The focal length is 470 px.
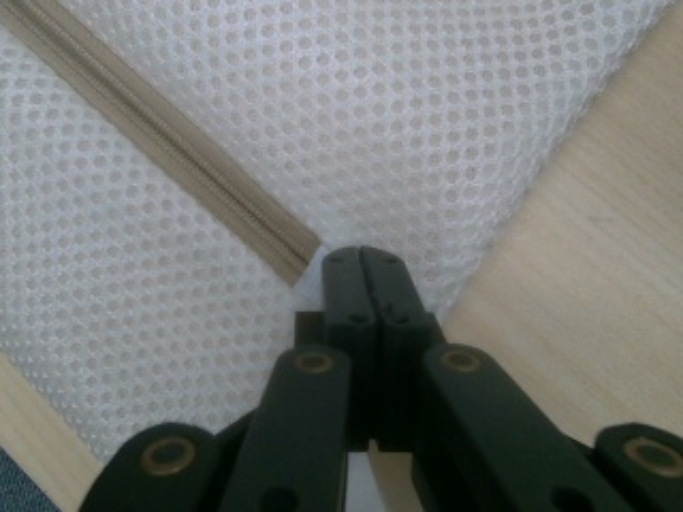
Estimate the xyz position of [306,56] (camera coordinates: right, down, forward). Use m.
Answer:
(-0.009, -0.050, 0.115)

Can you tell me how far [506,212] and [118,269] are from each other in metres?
0.089

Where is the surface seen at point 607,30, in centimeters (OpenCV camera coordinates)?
(6.2, -5.3, 11.1)

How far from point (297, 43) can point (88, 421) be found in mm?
101

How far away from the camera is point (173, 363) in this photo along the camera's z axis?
0.095 metres

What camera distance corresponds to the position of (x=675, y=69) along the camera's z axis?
0.112 m

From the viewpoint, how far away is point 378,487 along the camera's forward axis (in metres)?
0.094

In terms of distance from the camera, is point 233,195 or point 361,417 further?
point 233,195

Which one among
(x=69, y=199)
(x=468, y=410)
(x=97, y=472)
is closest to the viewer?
(x=468, y=410)

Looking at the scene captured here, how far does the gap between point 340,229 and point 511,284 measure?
0.044 metres

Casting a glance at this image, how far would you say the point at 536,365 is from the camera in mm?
113

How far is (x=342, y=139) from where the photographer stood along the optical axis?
0.109 m

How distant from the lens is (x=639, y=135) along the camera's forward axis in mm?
112

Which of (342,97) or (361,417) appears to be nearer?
(361,417)

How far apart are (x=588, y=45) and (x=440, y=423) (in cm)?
9.8

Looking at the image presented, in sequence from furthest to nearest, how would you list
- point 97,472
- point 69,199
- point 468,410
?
point 97,472 → point 69,199 → point 468,410

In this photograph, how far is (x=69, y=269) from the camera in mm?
97

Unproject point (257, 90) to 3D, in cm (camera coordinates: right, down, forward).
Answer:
(-2.1, -4.1, 11.4)

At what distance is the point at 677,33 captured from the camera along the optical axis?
0.367ft

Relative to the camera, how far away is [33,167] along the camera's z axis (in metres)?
0.098

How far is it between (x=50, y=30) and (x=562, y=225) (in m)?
0.144
